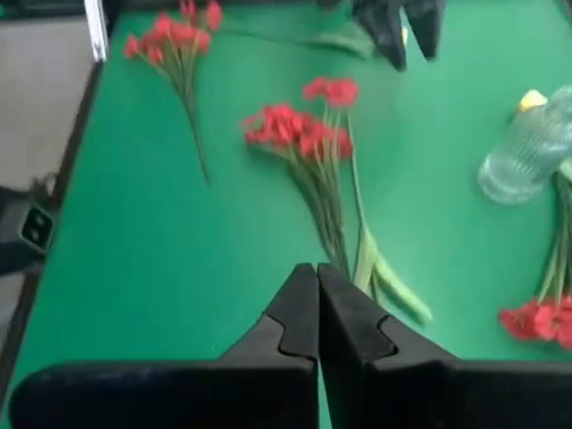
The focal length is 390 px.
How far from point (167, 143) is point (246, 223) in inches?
6.49

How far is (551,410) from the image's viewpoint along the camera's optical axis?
0.036 metres

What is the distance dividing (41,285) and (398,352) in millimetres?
455

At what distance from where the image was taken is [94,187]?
0.474 metres

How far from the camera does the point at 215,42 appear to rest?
60.4 centimetres

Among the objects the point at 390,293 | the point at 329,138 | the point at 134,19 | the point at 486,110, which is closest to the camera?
the point at 390,293

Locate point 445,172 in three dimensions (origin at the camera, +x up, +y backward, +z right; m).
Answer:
(0.050, -0.461, 0.189)

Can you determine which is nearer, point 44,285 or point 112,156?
point 44,285

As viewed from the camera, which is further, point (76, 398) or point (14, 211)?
point (14, 211)

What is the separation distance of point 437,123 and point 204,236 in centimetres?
32.7

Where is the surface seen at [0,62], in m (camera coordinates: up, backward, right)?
(0.748, -1.861, -1.406)

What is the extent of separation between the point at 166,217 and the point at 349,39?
384 millimetres

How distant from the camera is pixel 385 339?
65 millimetres

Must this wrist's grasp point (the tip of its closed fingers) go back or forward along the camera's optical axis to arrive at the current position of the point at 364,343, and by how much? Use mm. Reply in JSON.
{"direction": "back", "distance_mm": 45}

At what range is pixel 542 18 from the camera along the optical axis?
1.942 feet

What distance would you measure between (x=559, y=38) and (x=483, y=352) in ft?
1.604

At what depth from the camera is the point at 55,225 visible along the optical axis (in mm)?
440

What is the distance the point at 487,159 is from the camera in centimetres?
43.9

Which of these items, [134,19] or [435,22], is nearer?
[435,22]

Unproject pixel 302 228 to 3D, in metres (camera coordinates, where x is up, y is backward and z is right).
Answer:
(-0.015, -0.433, 0.018)

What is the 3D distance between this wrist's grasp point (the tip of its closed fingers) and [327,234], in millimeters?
310

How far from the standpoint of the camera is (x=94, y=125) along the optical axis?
526 mm

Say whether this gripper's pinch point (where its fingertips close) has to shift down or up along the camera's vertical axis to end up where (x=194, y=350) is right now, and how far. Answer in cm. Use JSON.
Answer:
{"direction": "down", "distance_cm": 11.3}

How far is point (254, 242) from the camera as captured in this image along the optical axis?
1.401ft

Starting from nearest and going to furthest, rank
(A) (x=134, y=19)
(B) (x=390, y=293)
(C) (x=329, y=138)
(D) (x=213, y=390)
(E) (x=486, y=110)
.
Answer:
(D) (x=213, y=390), (B) (x=390, y=293), (C) (x=329, y=138), (E) (x=486, y=110), (A) (x=134, y=19)

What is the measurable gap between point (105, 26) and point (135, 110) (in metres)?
0.193

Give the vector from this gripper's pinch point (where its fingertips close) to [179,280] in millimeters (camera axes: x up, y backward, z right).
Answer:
(-51, -299, -122)
